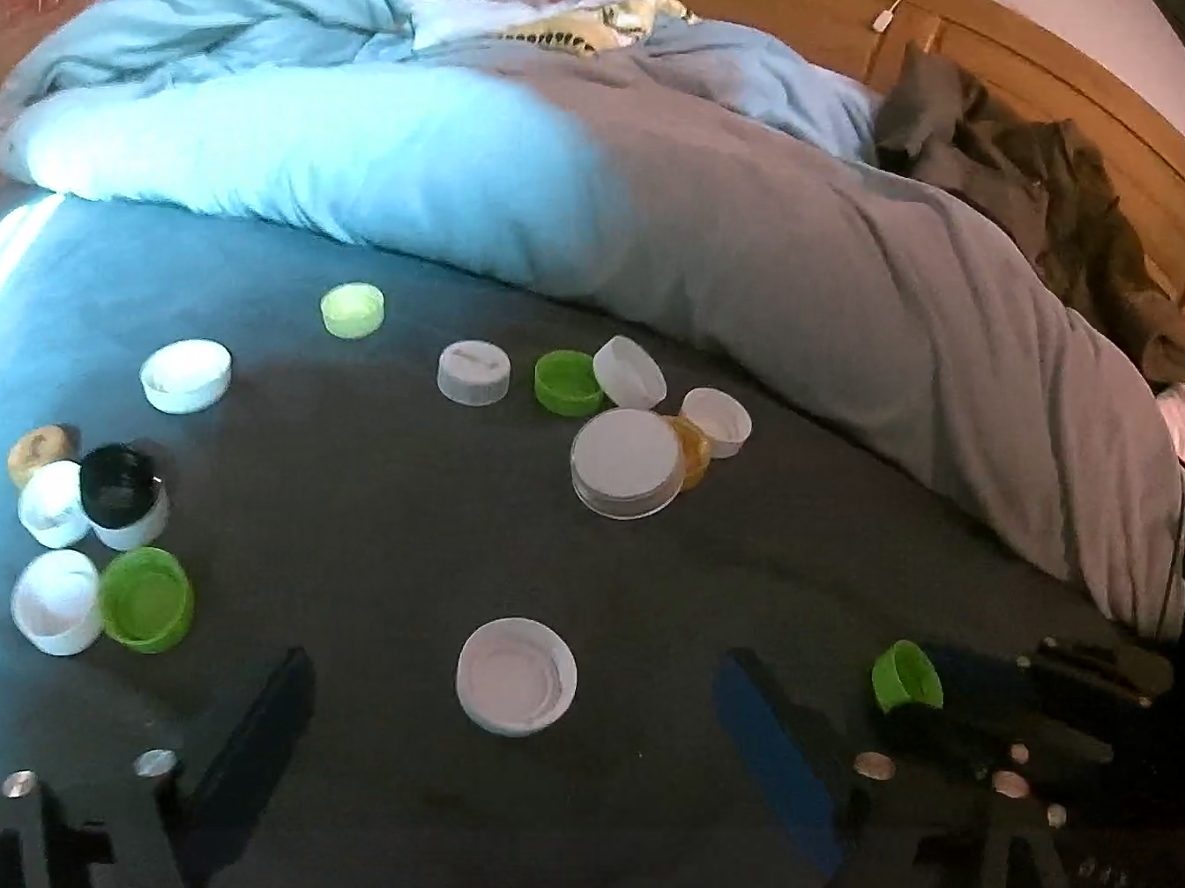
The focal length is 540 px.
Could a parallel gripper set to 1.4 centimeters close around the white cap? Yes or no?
no
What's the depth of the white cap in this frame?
12.9 centimeters
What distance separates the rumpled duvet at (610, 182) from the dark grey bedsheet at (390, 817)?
25.7 centimeters
